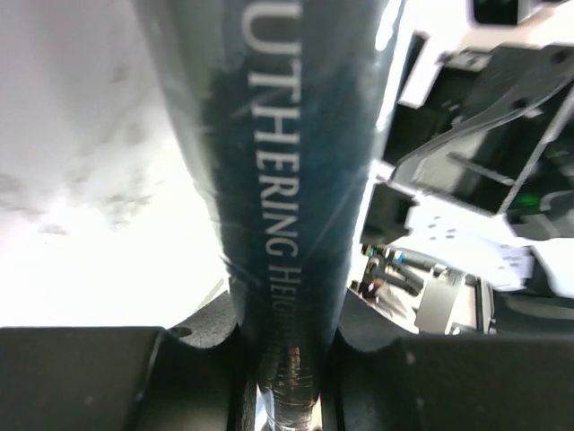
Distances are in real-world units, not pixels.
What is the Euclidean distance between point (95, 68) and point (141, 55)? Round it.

1 inch

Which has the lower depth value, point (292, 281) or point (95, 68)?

point (292, 281)

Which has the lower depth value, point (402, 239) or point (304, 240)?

point (304, 240)

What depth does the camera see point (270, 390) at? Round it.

4 inches

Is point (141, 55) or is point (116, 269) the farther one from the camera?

point (116, 269)

